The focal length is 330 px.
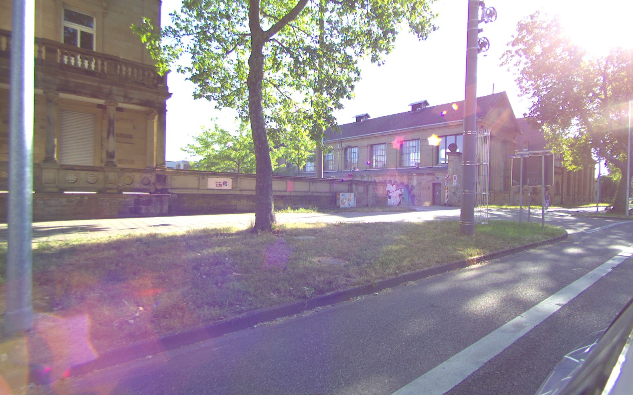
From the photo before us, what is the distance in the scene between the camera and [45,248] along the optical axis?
6.22m

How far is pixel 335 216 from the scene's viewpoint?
45.8ft

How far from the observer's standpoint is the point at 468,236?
878 centimetres

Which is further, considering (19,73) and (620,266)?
(620,266)

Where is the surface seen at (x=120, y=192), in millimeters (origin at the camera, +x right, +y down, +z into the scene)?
(-6791, -40, 11593)

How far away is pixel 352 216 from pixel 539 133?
55825 millimetres

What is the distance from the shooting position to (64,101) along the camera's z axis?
12105mm

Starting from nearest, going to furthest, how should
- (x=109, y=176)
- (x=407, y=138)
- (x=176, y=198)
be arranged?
1. (x=109, y=176)
2. (x=176, y=198)
3. (x=407, y=138)

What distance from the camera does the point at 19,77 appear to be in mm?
2972

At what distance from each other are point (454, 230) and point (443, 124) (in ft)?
79.8

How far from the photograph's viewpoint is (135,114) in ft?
44.7

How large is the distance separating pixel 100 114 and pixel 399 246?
12293 mm

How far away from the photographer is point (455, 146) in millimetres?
27666

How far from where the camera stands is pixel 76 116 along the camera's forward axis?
1252 cm

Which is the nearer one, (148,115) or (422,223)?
(422,223)

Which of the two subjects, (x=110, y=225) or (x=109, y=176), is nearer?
(x=110, y=225)

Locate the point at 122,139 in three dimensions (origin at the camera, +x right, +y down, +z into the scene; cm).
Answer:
(-773, -214, 1333)

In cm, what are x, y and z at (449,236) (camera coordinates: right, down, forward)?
(394, 120, 940)

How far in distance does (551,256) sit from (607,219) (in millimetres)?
15454

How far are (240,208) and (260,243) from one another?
782 cm

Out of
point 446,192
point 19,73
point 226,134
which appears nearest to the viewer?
point 19,73

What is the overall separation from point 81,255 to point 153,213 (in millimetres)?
6980

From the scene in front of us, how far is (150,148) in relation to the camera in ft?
45.7
